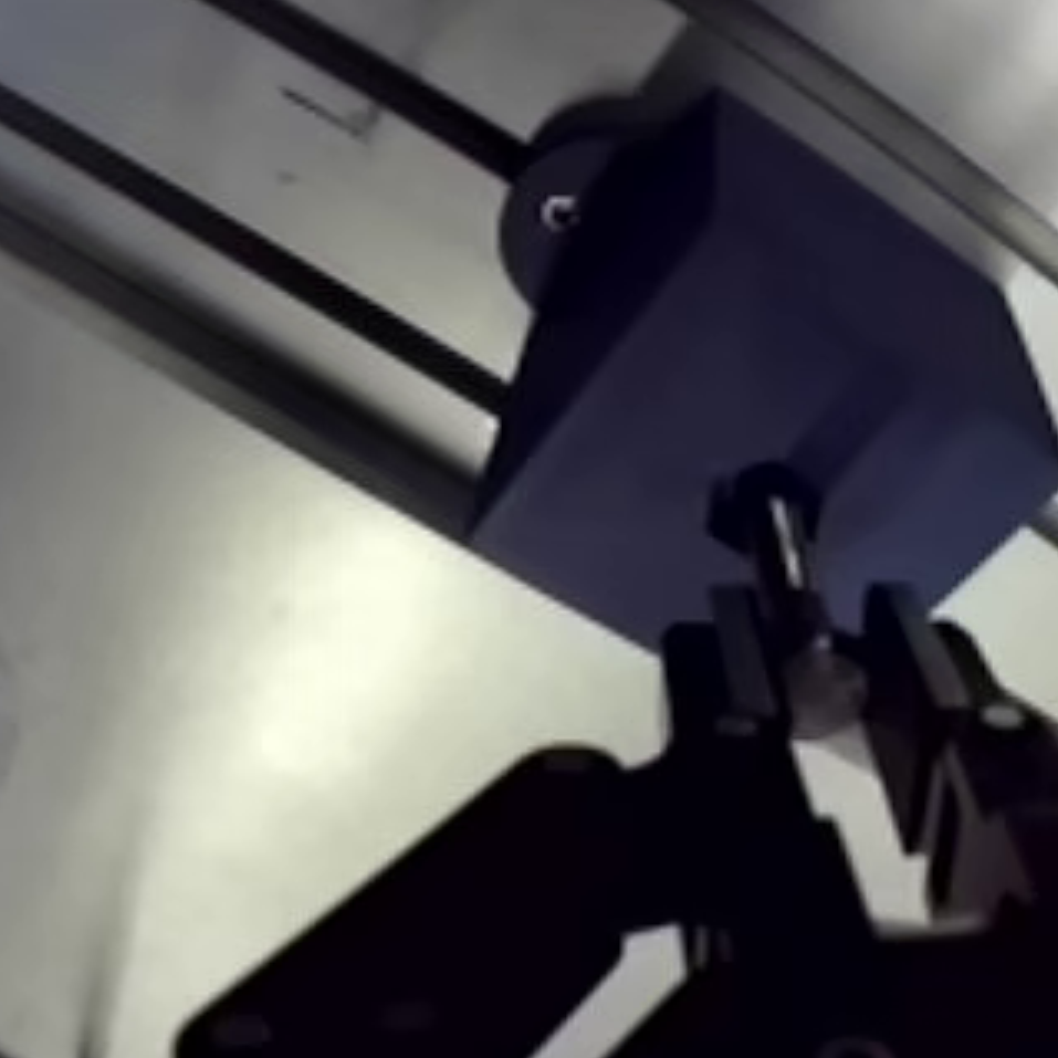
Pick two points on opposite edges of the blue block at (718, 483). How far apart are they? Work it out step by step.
Actual span ≈ 9.2 cm
Opposite edges: (617, 627), (903, 224)
Span in the image = √((903 − 617)² + (627 − 224)²) = 494 px
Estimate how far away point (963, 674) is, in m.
0.152
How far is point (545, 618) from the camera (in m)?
0.305
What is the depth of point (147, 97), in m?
0.248
